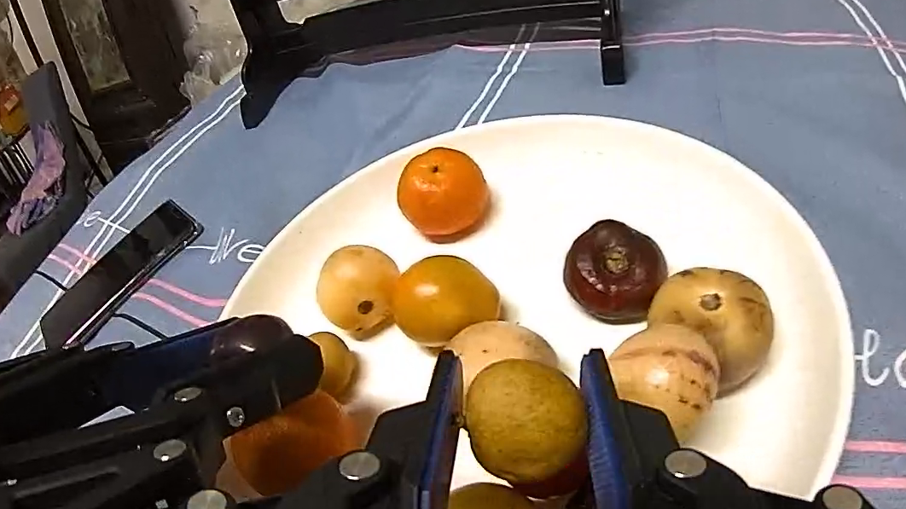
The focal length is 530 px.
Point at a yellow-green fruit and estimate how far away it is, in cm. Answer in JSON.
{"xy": [524, 413], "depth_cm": 9.7}
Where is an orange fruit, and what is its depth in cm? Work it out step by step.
Position in the image: (444, 190)
Edges: (418, 156), (467, 230)
Apparent size = sqrt((467 - 418)^2 + (230 - 156)^2) = 89 px
True size ≈ 4.3 cm
Depth = focal length * true size / apparent size = 530 * 4.3 / 89 = 25.6 cm
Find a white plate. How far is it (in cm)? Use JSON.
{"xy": [562, 175], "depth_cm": 26.5}
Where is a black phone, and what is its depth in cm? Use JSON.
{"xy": [84, 309], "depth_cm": 27.3}
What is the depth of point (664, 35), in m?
0.40
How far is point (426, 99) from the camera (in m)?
0.39
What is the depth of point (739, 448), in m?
0.16
